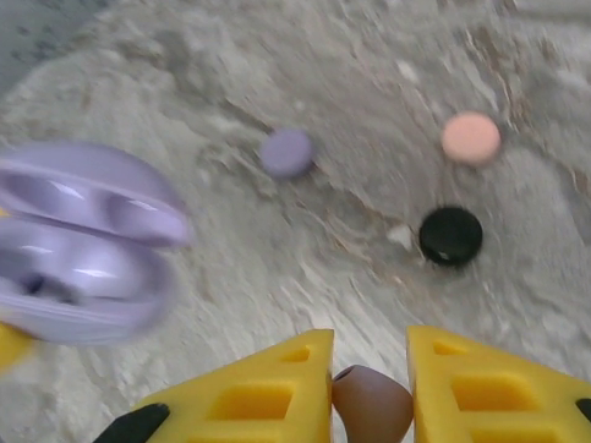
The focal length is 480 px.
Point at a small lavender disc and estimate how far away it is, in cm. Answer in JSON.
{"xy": [286, 154], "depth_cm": 43.2}
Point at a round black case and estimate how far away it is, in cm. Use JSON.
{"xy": [449, 235], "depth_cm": 36.2}
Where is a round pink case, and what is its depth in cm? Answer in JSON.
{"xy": [471, 140], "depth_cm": 40.5}
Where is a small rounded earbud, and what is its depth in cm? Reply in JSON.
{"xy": [371, 409], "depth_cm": 8.4}
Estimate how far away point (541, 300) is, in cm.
34.4
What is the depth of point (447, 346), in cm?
8.2
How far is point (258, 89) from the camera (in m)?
0.507
